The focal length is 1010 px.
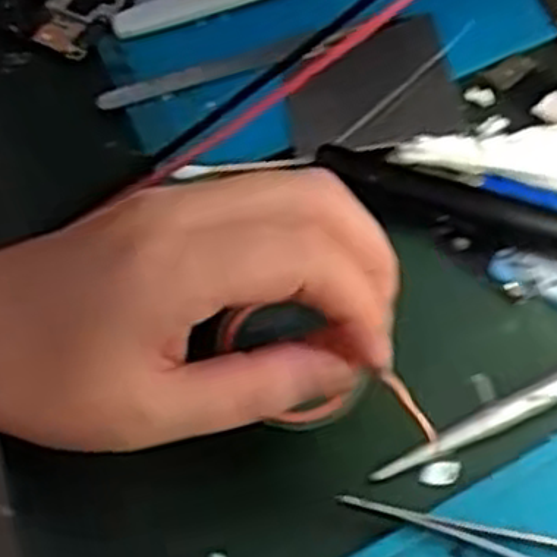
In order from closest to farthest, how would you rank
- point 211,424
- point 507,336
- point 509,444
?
point 211,424
point 509,444
point 507,336

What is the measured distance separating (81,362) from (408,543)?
0.376 ft

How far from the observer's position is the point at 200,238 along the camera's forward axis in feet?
0.92

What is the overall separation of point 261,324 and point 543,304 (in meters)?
0.11

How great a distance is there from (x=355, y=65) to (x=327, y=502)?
0.624 feet

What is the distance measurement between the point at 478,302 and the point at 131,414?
14.2cm

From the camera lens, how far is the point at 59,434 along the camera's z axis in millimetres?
302

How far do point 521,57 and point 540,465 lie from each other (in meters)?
0.17

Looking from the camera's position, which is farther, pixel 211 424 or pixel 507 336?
pixel 507 336

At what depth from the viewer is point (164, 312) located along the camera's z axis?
0.917 ft

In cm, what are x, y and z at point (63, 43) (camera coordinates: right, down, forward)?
(-9.1, -10.0, 42.6)

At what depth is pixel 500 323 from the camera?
371 millimetres

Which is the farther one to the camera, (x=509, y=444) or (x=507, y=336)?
(x=507, y=336)

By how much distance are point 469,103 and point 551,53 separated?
0.139 feet

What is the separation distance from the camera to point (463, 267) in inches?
14.60

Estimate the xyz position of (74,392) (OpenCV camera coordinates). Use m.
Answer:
(-0.057, 0.031, 0.292)

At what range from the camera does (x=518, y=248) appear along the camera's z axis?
1.192ft

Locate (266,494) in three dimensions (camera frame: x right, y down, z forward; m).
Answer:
(-0.004, 0.068, 0.337)

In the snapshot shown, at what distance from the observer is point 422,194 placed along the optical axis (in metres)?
0.36

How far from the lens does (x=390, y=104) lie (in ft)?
1.27

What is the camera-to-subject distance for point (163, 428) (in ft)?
0.98

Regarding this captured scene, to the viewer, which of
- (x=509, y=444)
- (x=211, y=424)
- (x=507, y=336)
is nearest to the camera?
(x=211, y=424)
